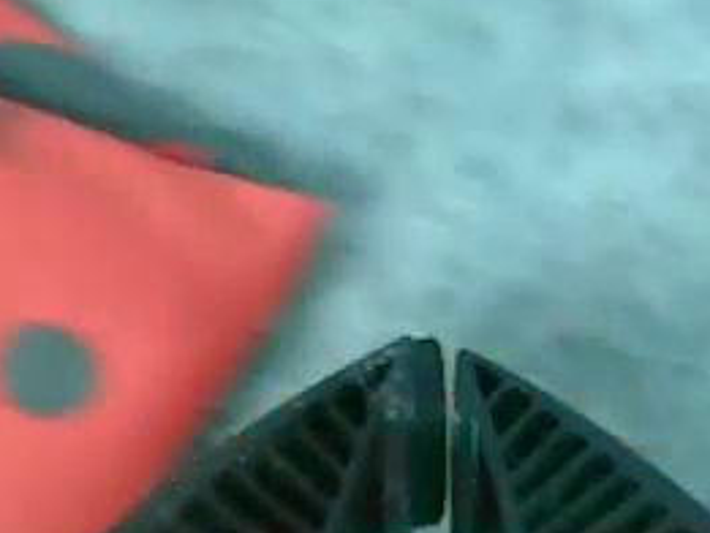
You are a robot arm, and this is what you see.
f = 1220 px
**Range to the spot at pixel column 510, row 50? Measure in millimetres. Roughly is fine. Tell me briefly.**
Its depth is about 135 mm.

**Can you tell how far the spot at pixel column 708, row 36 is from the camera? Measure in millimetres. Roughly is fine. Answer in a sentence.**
The camera is 136 mm from the spot at pixel column 708, row 36.

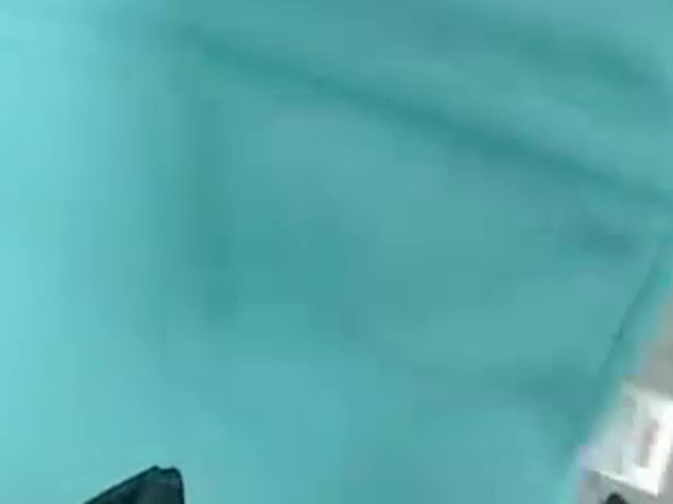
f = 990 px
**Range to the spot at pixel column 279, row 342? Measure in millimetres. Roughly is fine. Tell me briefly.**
Its depth is about 206 mm.

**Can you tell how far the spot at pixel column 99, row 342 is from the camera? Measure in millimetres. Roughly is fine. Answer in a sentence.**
The camera is 204 mm from the spot at pixel column 99, row 342.

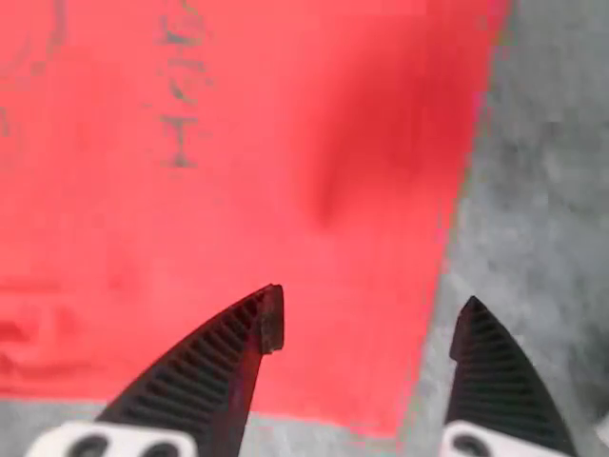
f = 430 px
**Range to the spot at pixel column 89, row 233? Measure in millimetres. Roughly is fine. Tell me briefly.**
Its depth is about 153 mm.

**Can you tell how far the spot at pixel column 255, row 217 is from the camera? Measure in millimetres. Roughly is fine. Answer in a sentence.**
The camera is 149 mm from the spot at pixel column 255, row 217.

